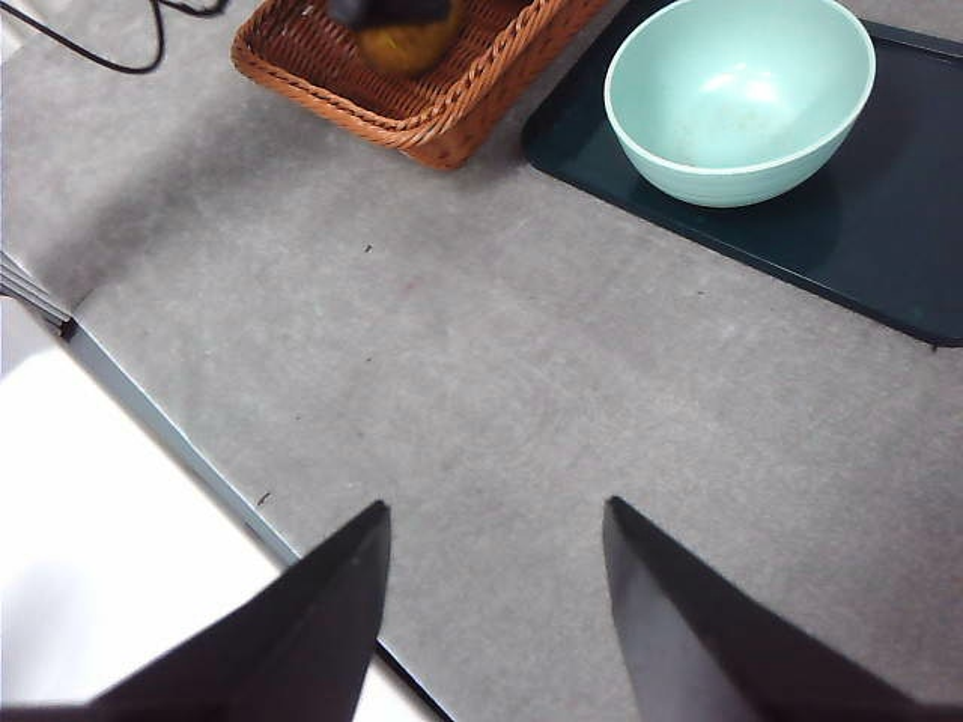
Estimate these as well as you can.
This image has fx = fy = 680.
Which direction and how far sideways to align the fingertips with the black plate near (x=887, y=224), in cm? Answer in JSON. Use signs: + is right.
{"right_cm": 18.7}
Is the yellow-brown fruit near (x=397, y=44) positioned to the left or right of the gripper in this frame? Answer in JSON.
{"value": "left"}
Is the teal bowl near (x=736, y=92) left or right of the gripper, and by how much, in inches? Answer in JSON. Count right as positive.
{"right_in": 5.3}
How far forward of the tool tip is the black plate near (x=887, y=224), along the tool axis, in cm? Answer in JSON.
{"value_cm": 22.2}
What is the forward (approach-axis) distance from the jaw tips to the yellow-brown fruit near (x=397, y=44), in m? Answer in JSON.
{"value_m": 0.358}
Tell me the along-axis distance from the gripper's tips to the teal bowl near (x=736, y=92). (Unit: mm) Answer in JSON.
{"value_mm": 302}
